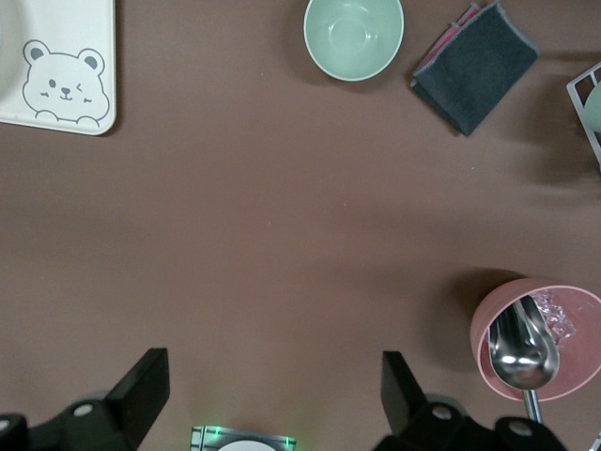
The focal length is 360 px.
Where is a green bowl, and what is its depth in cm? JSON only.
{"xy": [354, 36], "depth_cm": 47.0}
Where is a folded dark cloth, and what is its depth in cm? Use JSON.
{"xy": [475, 64], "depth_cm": 48.0}
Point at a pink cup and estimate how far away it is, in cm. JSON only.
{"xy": [584, 349], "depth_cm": 56.3}
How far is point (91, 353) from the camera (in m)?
0.62
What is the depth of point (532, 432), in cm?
9.3
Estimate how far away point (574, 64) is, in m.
0.49
